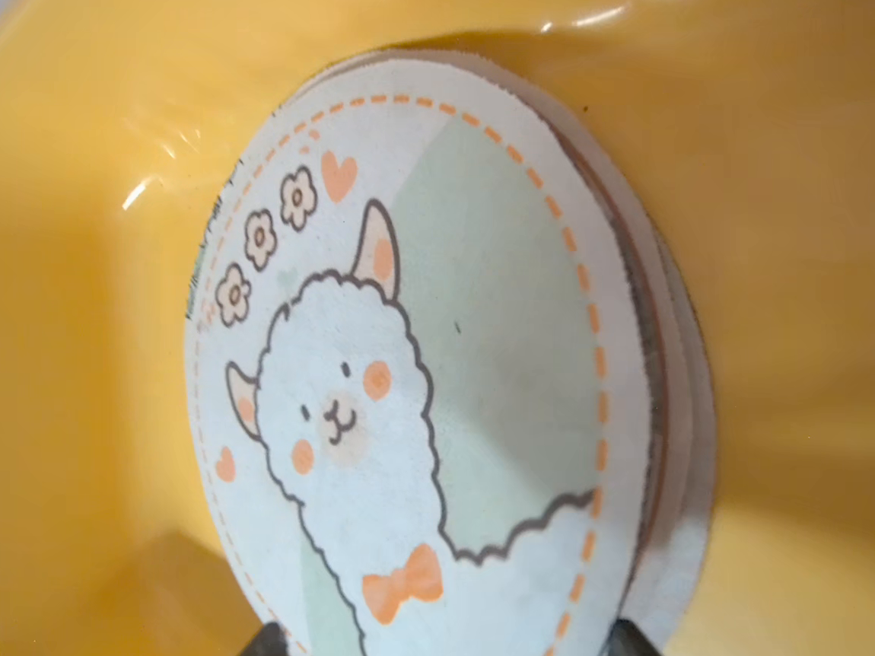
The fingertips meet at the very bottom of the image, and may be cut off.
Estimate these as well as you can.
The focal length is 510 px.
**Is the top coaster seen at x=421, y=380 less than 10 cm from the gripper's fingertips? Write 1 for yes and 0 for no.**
1

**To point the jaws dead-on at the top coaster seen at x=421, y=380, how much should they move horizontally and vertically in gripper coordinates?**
1.0 cm to the left; 2.5 cm up

